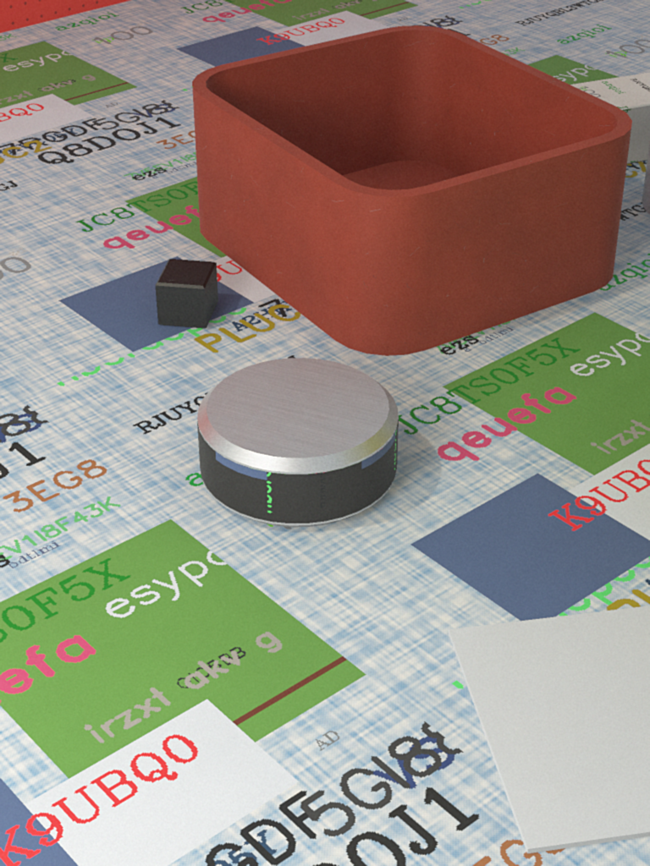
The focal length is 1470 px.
Tell me how far into the scene the block seen at (187, 293) sits, measured from the camera. Use millimetres. Leave out the unit. Answer: 731
Tell me how far into the scene the can seen at (298, 441) sits, measured from the camera. Use millimetres. Leave out the unit. Answer: 597
Tell me how far into the scene the bin seen at (407, 139) sits, measured from the camera. Use millimetres. Leave out the unit. Answer: 897
Tell me how far into the scene the surface at (341, 317) sits, measured from the camera. Use millimetres. Leave out the unit. Answer: 721
